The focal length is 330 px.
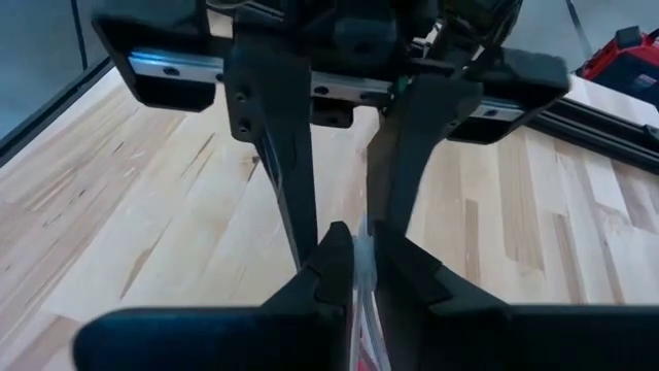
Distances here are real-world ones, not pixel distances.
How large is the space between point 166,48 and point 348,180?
0.233 metres

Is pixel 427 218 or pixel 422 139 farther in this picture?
pixel 427 218

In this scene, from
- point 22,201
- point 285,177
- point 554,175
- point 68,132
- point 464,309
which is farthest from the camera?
point 554,175

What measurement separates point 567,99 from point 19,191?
65.0 centimetres

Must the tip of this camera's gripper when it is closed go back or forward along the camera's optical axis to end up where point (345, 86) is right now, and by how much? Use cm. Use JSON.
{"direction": "forward", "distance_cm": 3.1}

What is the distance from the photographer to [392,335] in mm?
81

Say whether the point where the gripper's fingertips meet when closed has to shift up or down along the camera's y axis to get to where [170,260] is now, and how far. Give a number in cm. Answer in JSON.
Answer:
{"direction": "down", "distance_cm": 4.1}

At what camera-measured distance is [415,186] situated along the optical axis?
0.126 metres

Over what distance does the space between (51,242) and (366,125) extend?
31.0cm

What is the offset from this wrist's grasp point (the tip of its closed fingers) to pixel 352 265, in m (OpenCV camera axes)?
(-0.005, 0.000, -0.034)

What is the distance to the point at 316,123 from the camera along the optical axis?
0.561 ft

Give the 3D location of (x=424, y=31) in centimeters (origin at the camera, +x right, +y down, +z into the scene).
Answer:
(3.9, -6.2, 13.5)

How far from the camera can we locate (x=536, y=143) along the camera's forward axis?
1.459 feet

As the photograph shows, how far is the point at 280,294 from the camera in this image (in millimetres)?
62

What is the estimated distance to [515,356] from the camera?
0.037 meters

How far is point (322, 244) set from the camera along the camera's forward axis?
0.283 ft

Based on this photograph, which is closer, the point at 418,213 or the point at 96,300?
the point at 96,300

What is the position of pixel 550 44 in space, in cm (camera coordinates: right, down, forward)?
(156.6, -97.6, 234.3)

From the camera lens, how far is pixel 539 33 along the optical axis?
2.402 meters

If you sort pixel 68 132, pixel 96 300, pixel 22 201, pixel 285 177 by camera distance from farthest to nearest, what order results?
pixel 68 132, pixel 22 201, pixel 96 300, pixel 285 177

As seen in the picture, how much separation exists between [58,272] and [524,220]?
428mm

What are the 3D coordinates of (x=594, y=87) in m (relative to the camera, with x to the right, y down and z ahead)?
(0.450, -0.162, 0.561)

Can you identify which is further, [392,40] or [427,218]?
[427,218]

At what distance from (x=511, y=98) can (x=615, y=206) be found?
1.247 ft

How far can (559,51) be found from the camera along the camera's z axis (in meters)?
2.306

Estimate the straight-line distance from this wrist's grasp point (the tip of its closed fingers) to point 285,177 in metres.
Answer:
0.034

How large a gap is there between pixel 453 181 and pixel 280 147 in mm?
298
